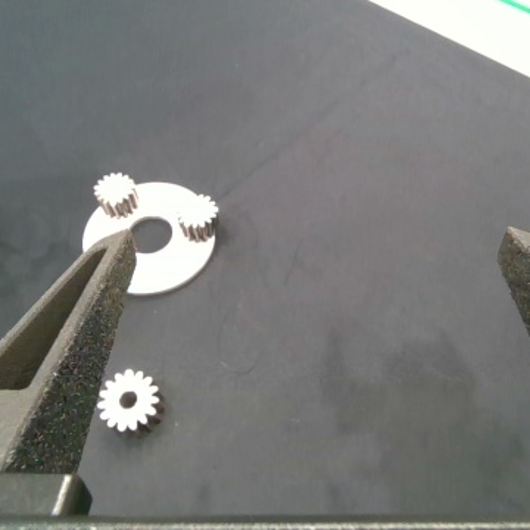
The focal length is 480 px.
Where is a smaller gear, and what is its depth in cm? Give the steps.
Pixel: (114, 190)
Edges: (108, 176), (128, 215)
Span in pixels = √((128 - 108)² + (215 - 176)²) = 44 px
Actual span ≈ 4.7 cm
Distance from the camera = focal length · actual span / span in pixels = 480 · 4.7 / 44 = 51.3 cm
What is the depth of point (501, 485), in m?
0.395
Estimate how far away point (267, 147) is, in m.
0.585
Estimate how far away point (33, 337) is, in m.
0.088
